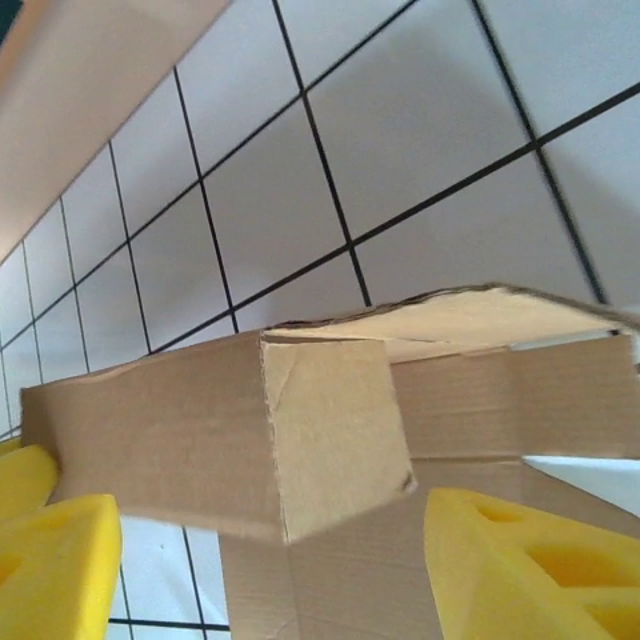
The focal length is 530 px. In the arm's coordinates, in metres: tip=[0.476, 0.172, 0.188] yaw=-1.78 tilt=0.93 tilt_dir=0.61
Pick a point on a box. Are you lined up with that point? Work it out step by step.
Box: pixel (486, 400)
Spot straight below the gripper: (563, 437)
Error right in the image ≈ -0.031 m
Error up in the image ≈ 0.014 m
Image right, in the arm's axes = (cos(yaw), sin(yaw)) = (cos(-1.78), sin(-1.78)) = (-0.208, -0.978)
Image up, in the arm's axes = (-sin(yaw), cos(yaw)) = (0.978, -0.208)
Move = error right · image right + error up · image up = -0.031 · (-0.208, -0.978) + 0.014 · (0.978, -0.208) = (0.020, 0.027) m
Goal = tip + move = (0.476, 0.172) + (0.020, 0.027) = (0.496, 0.199) m
Length of the move = √(0.020² + 0.027²) = 0.034 m
Lined up (within 0.02 m)? 0.034 ≥ 0.02, so no
